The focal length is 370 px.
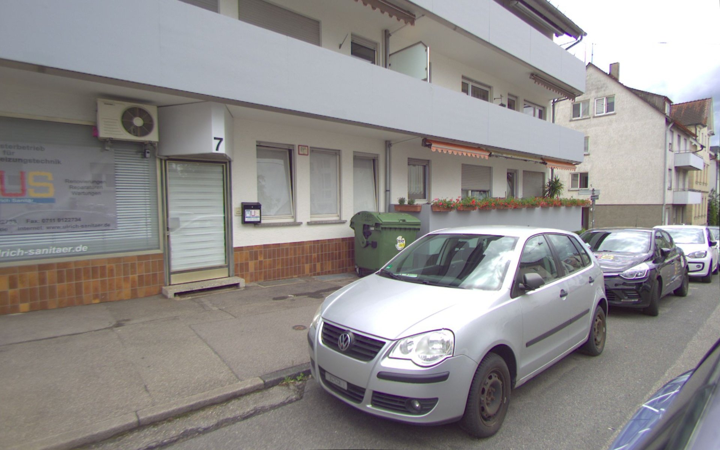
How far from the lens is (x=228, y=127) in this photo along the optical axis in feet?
21.9

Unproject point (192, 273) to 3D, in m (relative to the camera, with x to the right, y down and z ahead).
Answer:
(-2.88, 0.91, 6.58)

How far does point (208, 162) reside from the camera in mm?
6753

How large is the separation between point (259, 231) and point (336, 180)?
234 centimetres

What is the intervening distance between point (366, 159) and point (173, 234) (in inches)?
197

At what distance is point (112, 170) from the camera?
579 cm

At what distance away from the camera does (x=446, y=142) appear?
9.37 meters

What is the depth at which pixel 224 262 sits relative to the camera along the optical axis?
22.9 ft

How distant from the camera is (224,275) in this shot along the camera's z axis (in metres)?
6.98

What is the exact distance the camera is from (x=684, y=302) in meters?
7.03

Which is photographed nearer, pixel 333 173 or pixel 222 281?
pixel 222 281

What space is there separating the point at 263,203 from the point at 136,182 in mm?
2297

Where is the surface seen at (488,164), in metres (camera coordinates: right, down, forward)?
(4.68, -1.91, 13.08)

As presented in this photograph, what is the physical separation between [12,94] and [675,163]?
35.1 metres

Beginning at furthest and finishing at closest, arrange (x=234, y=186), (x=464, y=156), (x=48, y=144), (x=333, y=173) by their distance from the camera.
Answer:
(x=464, y=156)
(x=333, y=173)
(x=234, y=186)
(x=48, y=144)

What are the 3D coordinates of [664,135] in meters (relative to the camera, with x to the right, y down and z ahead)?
(20.76, -5.47, 24.98)

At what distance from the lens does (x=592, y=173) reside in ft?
92.7

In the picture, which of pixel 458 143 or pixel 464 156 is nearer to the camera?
pixel 458 143

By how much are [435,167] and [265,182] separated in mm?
5377

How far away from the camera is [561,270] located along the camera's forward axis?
4.25 meters

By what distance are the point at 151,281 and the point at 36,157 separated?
2.33 m

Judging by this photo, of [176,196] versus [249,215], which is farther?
[249,215]

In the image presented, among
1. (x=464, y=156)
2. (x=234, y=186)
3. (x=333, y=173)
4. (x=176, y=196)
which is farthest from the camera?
(x=464, y=156)
